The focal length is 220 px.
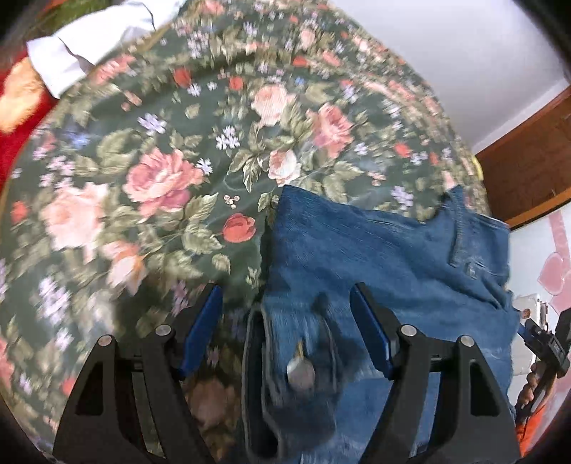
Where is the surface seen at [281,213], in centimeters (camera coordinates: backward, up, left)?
(-15.7, 1.1, 0.4)

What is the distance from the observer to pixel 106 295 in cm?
10.0

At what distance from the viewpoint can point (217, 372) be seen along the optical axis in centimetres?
13.8

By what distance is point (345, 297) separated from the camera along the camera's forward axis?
148 millimetres

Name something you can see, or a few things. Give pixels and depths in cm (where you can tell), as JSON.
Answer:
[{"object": "floral bedspread", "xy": [160, 160], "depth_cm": 15.3}, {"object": "white cloth", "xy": [89, 43]}, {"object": "metal button", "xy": [301, 367], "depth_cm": 10.3}, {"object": "blue denim garment", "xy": [375, 257], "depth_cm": 16.6}]

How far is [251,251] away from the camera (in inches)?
6.97

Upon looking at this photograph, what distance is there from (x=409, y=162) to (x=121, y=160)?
29.5 cm

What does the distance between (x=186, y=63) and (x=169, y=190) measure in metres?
0.139

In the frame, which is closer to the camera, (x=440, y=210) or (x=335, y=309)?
(x=335, y=309)

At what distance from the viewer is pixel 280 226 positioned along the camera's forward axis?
15.4 cm

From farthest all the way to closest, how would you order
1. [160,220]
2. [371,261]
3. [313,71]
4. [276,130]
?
[313,71] > [276,130] > [371,261] > [160,220]

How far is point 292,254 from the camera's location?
14.6 cm

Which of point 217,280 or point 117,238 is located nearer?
point 117,238

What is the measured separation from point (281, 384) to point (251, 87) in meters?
0.256

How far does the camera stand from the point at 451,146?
11.69 inches

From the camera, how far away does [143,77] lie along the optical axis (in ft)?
0.442

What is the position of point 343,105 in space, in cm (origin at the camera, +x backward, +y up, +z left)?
(-21.1, 13.8, -6.4)

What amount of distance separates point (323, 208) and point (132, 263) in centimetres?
14.2
